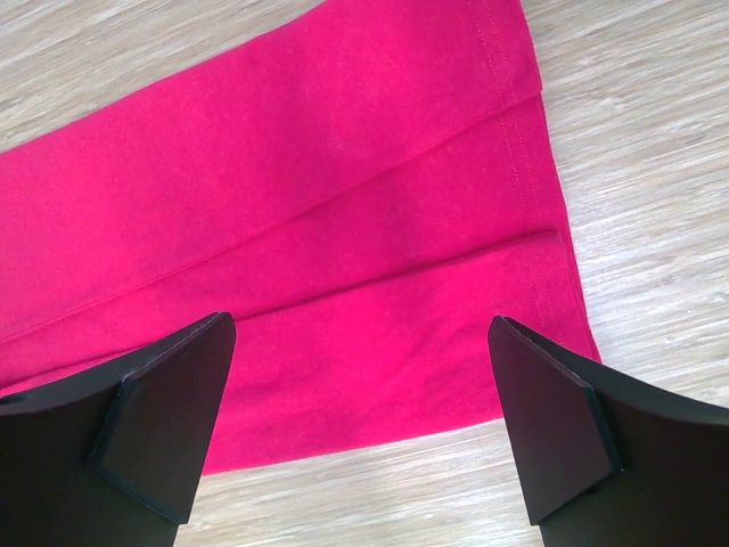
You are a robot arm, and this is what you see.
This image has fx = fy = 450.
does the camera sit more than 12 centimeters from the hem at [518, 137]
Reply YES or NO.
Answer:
YES
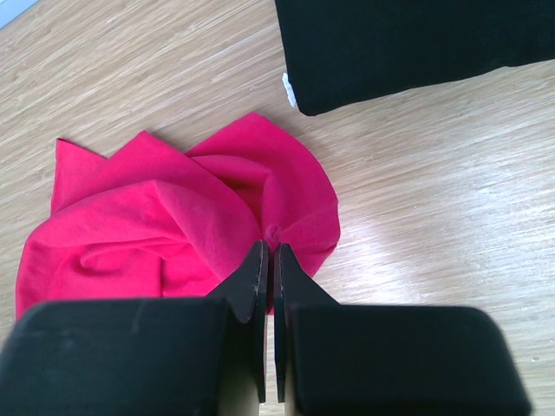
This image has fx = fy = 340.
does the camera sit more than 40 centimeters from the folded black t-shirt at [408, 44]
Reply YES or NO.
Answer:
NO
